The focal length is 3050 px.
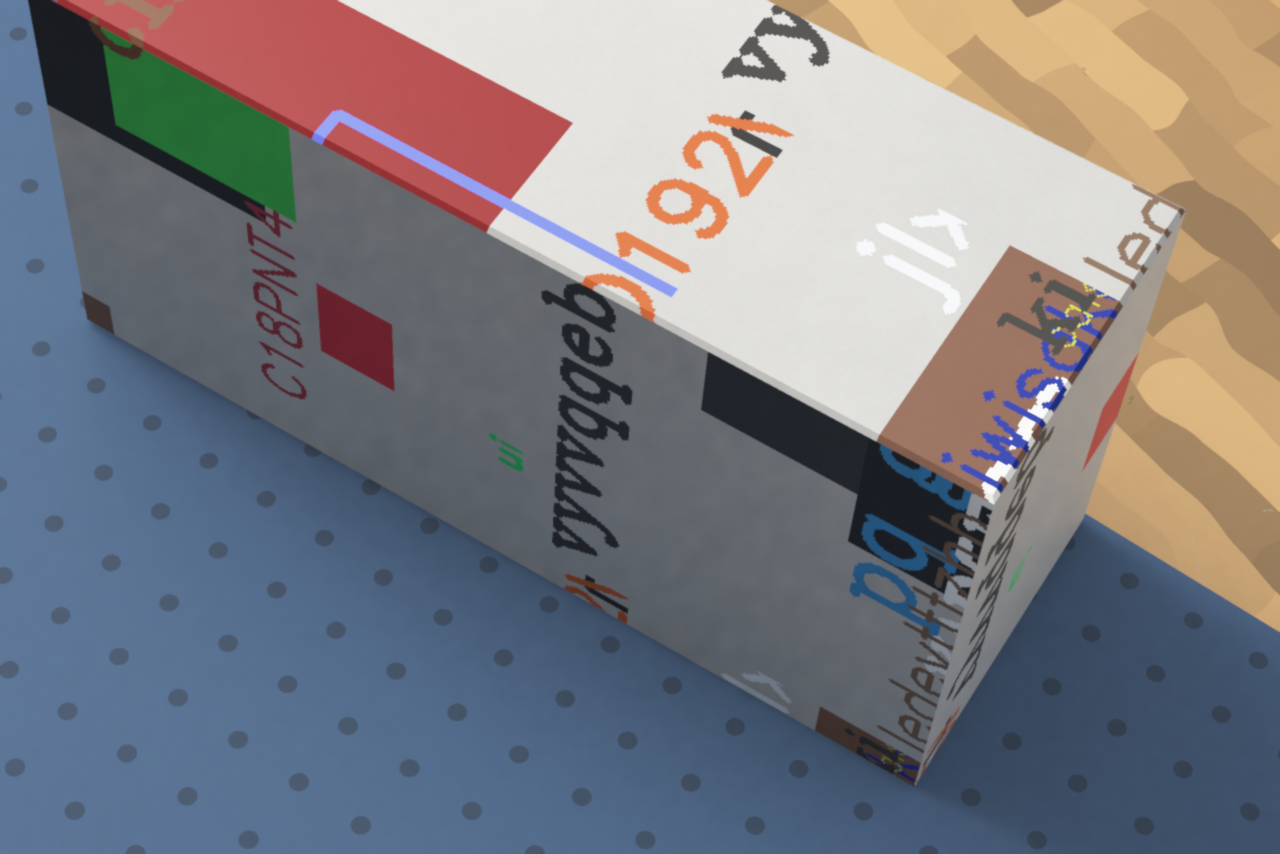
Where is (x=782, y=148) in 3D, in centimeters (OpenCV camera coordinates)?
(2.2, -4.2, 46.1)

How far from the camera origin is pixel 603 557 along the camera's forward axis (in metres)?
0.507

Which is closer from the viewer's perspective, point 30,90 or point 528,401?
point 528,401

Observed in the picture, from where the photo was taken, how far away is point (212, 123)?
18.56 inches

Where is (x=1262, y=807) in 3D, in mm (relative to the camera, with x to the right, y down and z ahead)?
(104, 63, 509)

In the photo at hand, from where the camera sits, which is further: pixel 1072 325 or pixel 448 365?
pixel 448 365

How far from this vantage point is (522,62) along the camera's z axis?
1.533ft

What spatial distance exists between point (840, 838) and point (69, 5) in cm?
18.2

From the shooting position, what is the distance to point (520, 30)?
1.544 feet

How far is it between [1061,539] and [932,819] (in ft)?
0.179

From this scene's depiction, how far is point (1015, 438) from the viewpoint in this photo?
0.435 meters

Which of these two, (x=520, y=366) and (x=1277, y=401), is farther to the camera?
(x=1277, y=401)

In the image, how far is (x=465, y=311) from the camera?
47.2 centimetres

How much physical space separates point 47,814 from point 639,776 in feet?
0.318

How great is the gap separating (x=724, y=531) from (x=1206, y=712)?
9.7cm

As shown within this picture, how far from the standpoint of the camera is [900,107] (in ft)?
1.530

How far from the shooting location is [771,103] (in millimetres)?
465
